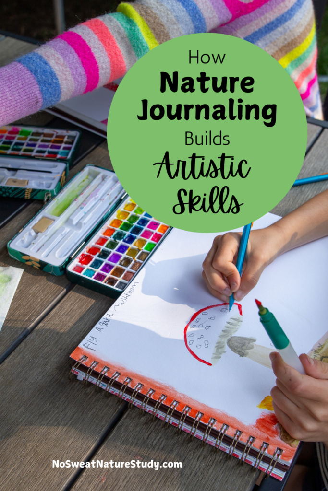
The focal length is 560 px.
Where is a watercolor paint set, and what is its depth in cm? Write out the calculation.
Position in the image: (67, 221)
Endpoints: (22, 262), (115, 174)
Size in pixels = √((115 − 22)² + (262 − 174)²) = 128 px
True size ≈ 15.7 cm
Distance from the camera = focal length × true size / size in pixels = 560 × 15.7 / 128 = 68.7 cm
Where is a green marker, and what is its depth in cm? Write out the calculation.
Position in the image: (280, 339)
Endpoints: (255, 299), (301, 374)
Size in pixels = √((301 − 255)² + (374 − 299)²) = 88 px
True size ≈ 7.4 cm
Distance from the camera = focal length × true size / size in pixels = 560 × 7.4 / 88 = 47.1 cm
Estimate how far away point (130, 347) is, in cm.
57.3
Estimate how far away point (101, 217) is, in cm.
69.3
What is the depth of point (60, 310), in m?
0.618
